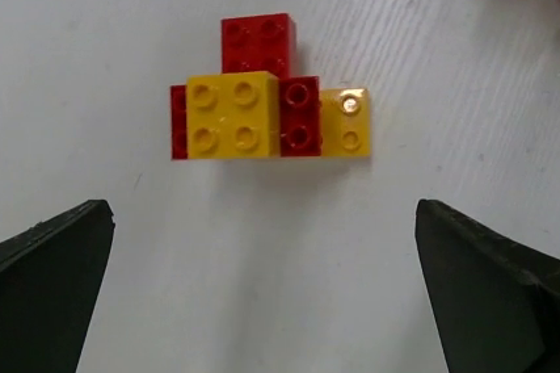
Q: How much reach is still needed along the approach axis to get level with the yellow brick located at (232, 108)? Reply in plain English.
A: Along the gripper's pointing direction, the yellow brick located at (232, 108) lies ahead of the fingertips by 5.0 cm.
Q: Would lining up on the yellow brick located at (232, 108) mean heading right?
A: no
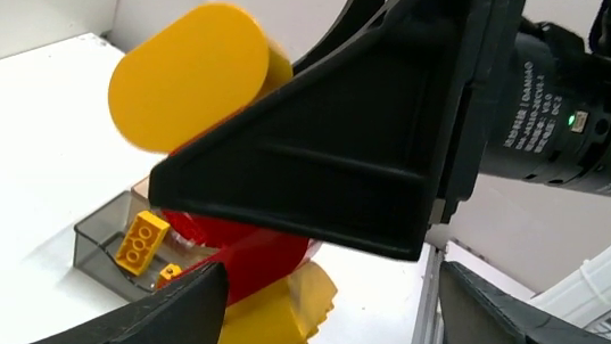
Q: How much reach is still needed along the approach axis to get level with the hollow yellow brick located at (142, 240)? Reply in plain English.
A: Along the gripper's pointing direction, the hollow yellow brick located at (142, 240) lies ahead of the fingertips by 20.6 cm.
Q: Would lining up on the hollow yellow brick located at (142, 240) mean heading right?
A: no
